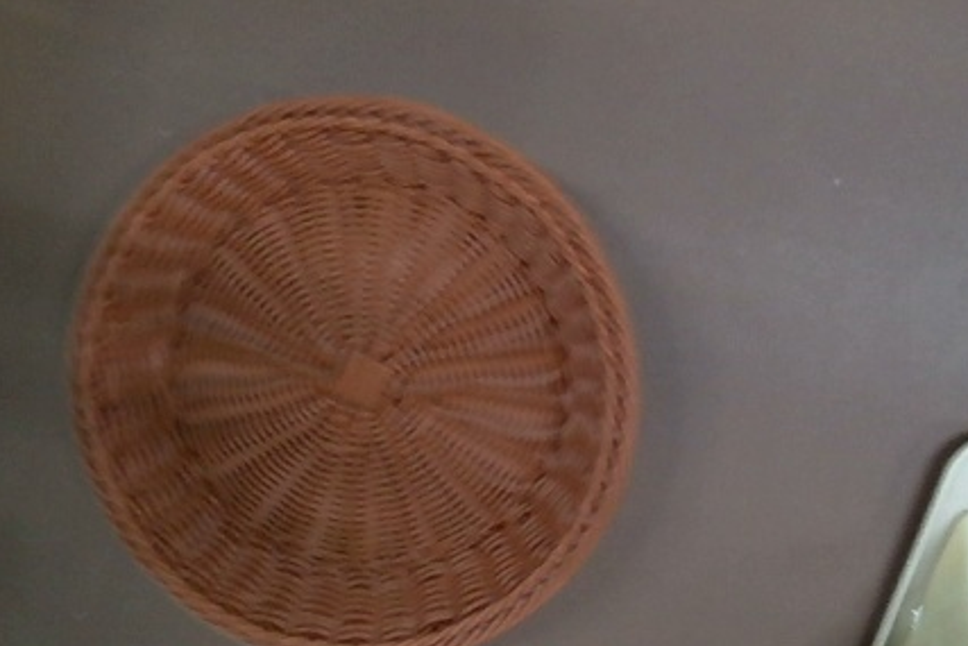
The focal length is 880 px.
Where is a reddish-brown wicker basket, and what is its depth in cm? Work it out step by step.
Location: (357, 357)
Endpoints: (75, 381), (638, 381)
Size in the image = 638 - 75 = 563 px
Actual size ≈ 29.1 cm
Distance from the camera = focal length * actual size / size in the image = 880 * 29.1 / 563 = 45.5 cm
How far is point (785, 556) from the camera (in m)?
0.508
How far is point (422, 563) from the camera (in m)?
0.501
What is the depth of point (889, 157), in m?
0.477
